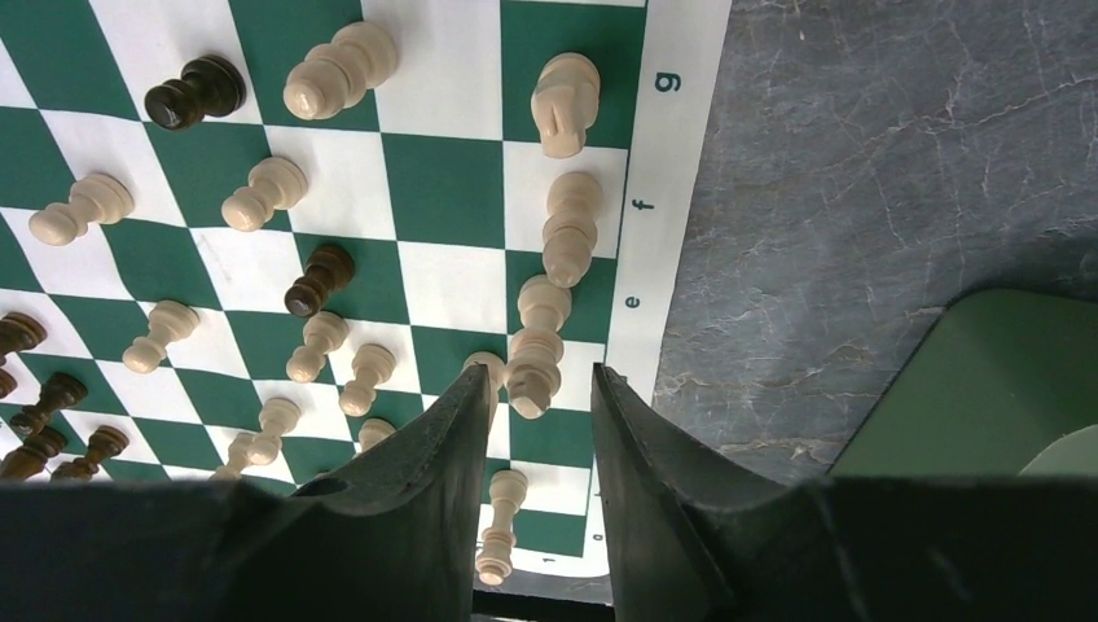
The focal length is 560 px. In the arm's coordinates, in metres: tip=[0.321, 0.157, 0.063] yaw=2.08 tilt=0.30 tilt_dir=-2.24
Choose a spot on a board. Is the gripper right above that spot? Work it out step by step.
Board: at (425, 165)
Spot straight below the gripper: (543, 351)
Gap right in the picture ~ -0.041 m
Gap up in the picture ~ 0.040 m
Picture right, in the arm's axes = (cos(yaw), sin(yaw)) = (cos(2.08), sin(2.08)) = (-0.487, 0.873)
Picture up, in the arm's axes = (-sin(yaw), cos(yaw)) = (-0.873, -0.487)
Move = gap right * picture right + gap up * picture up = -0.041 * (-0.487, 0.873) + 0.040 * (-0.873, -0.487) = (-0.015, -0.055) m
Target = tip + move = (0.321, 0.157) + (-0.015, -0.055) = (0.306, 0.102) m
Length of the move = sqrt((-0.015)**2 + (-0.055)**2) = 0.057 m
Lined up (within 0.02 m)? 0.057 >= 0.02, so no
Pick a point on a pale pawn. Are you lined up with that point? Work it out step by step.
Pale pawn: at (101, 201)
Spot straight below the gripper: (543, 351)
Gap right in the picture ~ -0.150 m
Gap up in the picture ~ 0.027 m
Picture right, in the arm's axes = (cos(yaw), sin(yaw)) = (cos(2.08), sin(2.08)) = (-0.487, 0.873)
Picture up, in the arm's axes = (-sin(yaw), cos(yaw)) = (-0.873, -0.487)
Move = gap right * picture right + gap up * picture up = -0.150 * (-0.487, 0.873) + 0.027 * (-0.873, -0.487) = (0.049, -0.144) m
Target = tip + move = (0.321, 0.157) + (0.049, -0.144) = (0.370, 0.013) m
Length of the move = sqrt(0.049**2 + (-0.144)**2) = 0.152 m
Lined up (within 0.02 m)? 0.152 >= 0.02, so no
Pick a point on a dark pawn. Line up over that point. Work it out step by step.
Dark pawn: at (207, 93)
Spot straight below the gripper: (543, 351)
Gap right in the picture ~ -0.095 m
Gap up in the picture ~ 0.064 m
Picture right, in the arm's axes = (cos(yaw), sin(yaw)) = (cos(2.08), sin(2.08)) = (-0.487, 0.873)
Picture up, in the arm's axes = (-sin(yaw), cos(yaw)) = (-0.873, -0.487)
Move = gap right * picture right + gap up * picture up = -0.095 * (-0.487, 0.873) + 0.064 * (-0.873, -0.487) = (-0.010, -0.114) m
Target = tip + move = (0.321, 0.157) + (-0.010, -0.114) = (0.311, 0.043) m
Length of the move = sqrt((-0.010)**2 + (-0.114)**2) = 0.114 m
Already lined up (within 0.02 m)? 0.114 >= 0.02, so no
